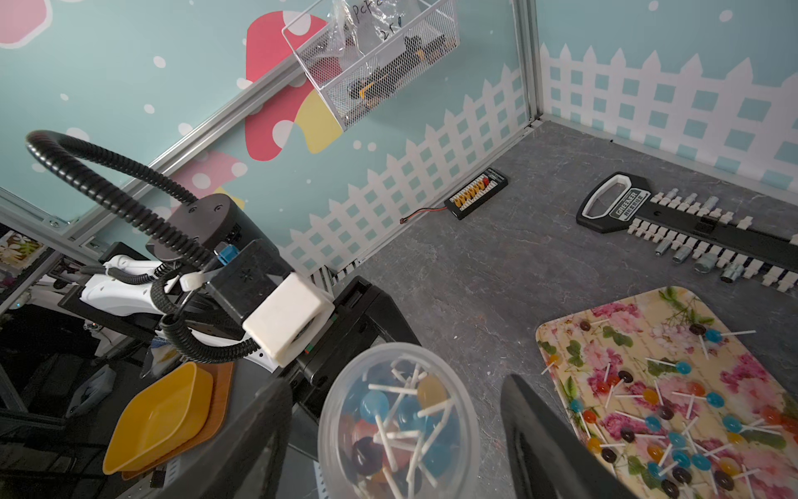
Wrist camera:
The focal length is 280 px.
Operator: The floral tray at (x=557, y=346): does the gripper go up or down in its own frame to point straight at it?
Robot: down
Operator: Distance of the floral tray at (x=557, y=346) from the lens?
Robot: ~17.0 in
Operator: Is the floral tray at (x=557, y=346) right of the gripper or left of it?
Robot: right
